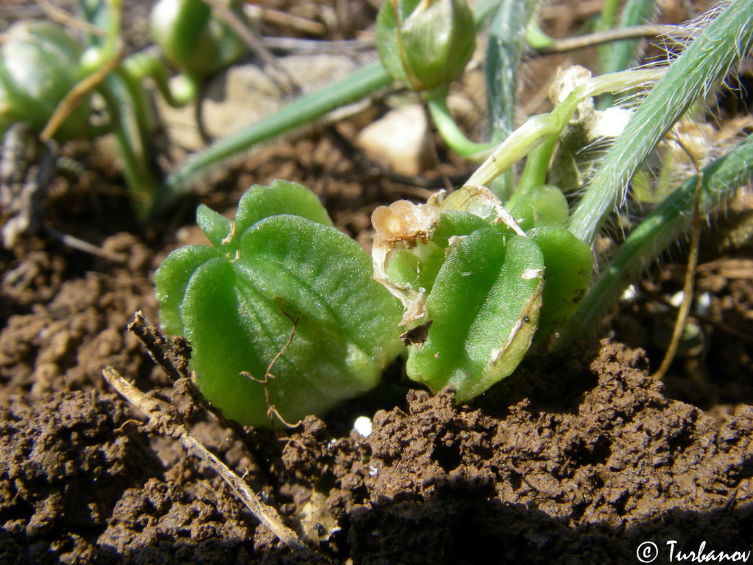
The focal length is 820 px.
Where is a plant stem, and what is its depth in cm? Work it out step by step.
Location: (276, 127)
Edges: (155, 203), (385, 70)
Span in the image = √((385 - 155)² + (203 - 70)²) = 266 px
Physical span ≈ 2.1 cm
Depth = focal length · physical span / span in the image = 820 · 2.1 / 266 = 6.5 cm
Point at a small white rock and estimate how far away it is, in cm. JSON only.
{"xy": [398, 140], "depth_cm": 7.2}
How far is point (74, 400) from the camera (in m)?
0.05
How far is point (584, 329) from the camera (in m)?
0.05
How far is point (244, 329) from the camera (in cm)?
4.5
